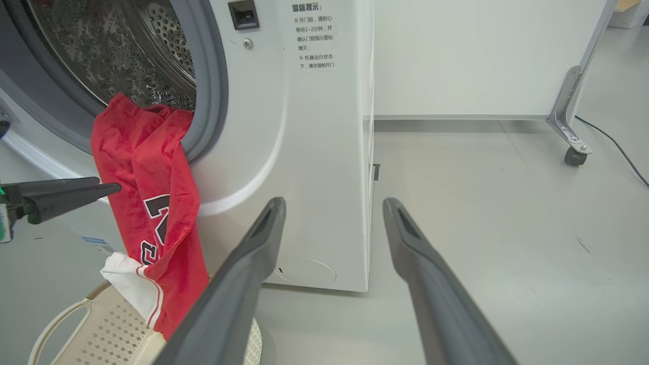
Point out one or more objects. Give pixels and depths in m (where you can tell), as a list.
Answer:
- red cloth (142, 162): 0.302 m
- grey gasket (210, 92): 0.234 m
- cable (624, 154)
- perforated steel drum (127, 56): 0.480 m

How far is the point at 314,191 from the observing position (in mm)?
281

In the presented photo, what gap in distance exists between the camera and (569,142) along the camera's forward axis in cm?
66.8

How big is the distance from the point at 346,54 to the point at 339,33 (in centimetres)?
1.5

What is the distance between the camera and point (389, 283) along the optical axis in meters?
0.471

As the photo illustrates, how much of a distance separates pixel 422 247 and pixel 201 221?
349 mm

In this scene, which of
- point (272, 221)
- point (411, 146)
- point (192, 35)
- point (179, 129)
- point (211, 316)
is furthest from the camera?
point (411, 146)

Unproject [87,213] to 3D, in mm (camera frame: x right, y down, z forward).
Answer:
(-389, 53, 398)

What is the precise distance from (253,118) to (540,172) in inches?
30.59

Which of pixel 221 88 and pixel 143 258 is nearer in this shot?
pixel 221 88

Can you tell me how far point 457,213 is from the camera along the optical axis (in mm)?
587

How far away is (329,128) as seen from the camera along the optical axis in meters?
0.225

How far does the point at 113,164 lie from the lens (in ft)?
1.043

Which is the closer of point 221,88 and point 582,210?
point 221,88

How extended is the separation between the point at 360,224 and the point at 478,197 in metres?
0.461

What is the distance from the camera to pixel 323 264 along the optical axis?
386 millimetres

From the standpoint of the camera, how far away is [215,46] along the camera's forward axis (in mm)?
209

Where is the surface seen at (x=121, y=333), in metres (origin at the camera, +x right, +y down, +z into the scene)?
(-0.333, 0.252, 0.396)
